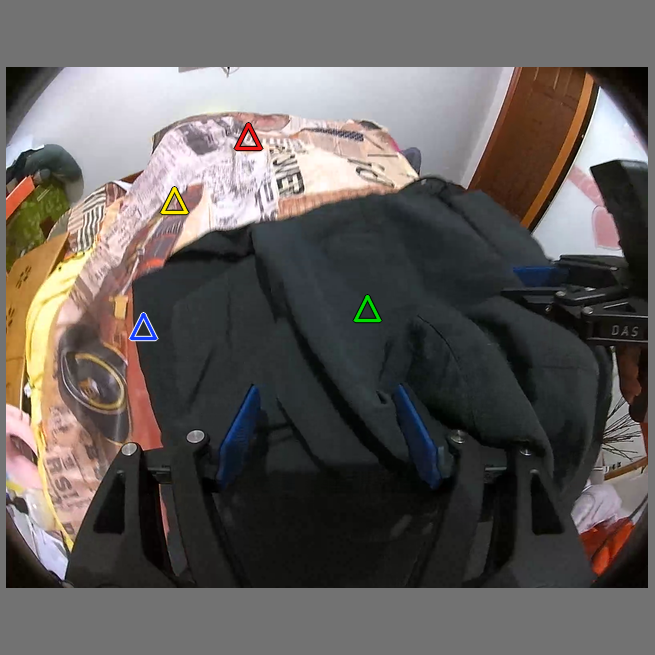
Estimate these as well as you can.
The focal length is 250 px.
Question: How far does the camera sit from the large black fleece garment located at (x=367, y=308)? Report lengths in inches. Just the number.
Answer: 7.5

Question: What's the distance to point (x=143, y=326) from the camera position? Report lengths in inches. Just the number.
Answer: 8.2

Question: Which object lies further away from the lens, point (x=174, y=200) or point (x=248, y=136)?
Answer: point (x=248, y=136)

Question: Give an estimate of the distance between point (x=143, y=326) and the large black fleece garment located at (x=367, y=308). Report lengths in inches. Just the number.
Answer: 8.9

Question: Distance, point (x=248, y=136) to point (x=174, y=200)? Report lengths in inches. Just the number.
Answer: 10.7

